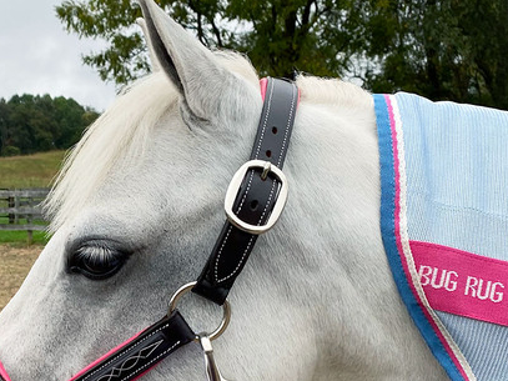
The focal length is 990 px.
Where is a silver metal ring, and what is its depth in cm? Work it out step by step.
Position in the image: (225, 311)
Edge pixels: (174, 292), (227, 325)
Span in pixels = √((227 − 174)² + (325 − 292)²) = 62 px
Actual span ≈ 5.0 cm
Distance from the camera = focal length × actual span / span in pixels = 990 × 5.0 / 62 = 79.8 cm
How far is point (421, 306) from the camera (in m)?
0.780
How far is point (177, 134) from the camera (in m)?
0.823
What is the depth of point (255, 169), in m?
0.787
